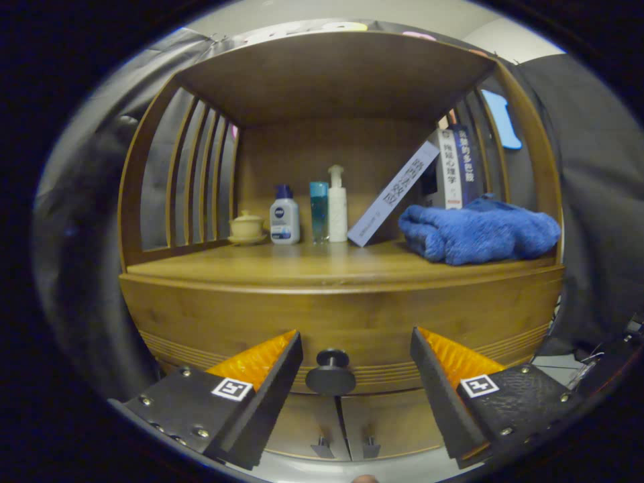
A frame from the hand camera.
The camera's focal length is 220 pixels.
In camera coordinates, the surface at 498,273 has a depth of 15.2 cm.
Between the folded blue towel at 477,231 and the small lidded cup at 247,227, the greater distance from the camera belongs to the small lidded cup.
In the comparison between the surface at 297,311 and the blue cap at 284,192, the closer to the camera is the surface at 297,311.
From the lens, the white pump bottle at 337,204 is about 46.2 cm away.
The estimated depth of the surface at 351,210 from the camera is 52.5 cm.
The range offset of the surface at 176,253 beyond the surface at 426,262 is 10.9 cm.
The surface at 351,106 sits 43.3 cm from the camera.
